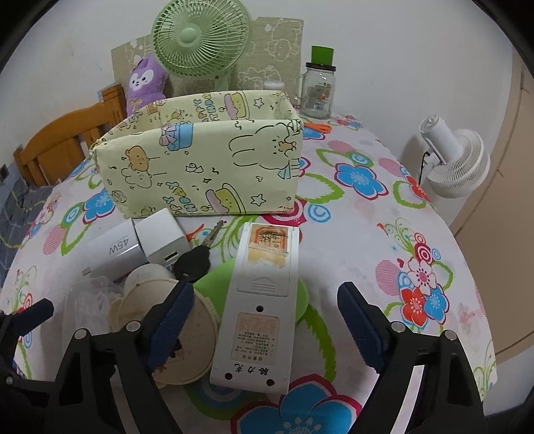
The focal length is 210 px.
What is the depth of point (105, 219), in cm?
20.4
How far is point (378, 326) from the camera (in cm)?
6.7
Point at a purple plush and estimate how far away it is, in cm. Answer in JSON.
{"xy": [145, 83], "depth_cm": 37.8}
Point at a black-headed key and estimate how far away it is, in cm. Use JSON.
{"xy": [194, 263], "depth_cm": 16.6}
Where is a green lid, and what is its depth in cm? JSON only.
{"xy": [322, 55], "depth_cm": 32.3}
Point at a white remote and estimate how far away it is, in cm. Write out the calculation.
Location: (260, 307)
Endpoints: (225, 302), (295, 312)
Span in pixels = sqrt((295 - 225)^2 + (312 - 302)^2) = 71 px
Physical span ≈ 4.3 cm
Depth = focal length * physical span / span in pixels = 210 * 4.3 / 71 = 12.7 cm
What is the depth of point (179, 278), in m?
0.158
